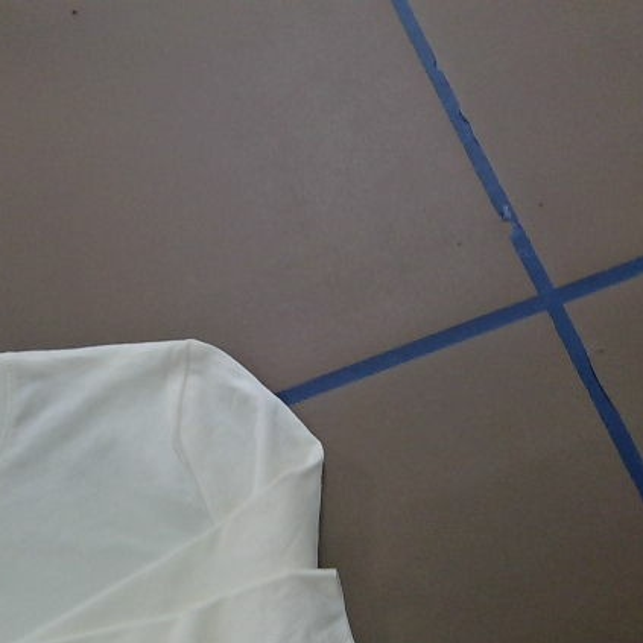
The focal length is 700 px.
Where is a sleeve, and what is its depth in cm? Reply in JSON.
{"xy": [243, 444], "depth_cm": 39.4}
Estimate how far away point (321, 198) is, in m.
0.443
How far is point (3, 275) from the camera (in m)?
0.449
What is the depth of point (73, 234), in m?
0.454
